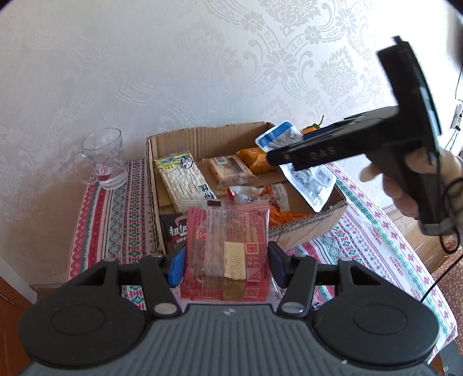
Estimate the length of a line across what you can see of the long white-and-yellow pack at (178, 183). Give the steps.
True size ≈ 6.3 cm
Edge pixels: (166, 189), (201, 173)
Size in the image = √((201 - 166)² + (189 - 173)²) = 38 px
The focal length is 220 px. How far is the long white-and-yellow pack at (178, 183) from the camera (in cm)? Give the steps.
Depth = focal length × true size / size in the image = 220 × 6.3 / 38 = 36.5 cm
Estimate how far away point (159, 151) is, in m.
0.384
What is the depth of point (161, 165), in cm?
35.6
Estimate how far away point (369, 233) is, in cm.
31.5
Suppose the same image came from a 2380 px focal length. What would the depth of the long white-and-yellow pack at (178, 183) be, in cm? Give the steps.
Depth = focal length × true size / size in the image = 2380 × 6.3 / 38 = 394.6 cm
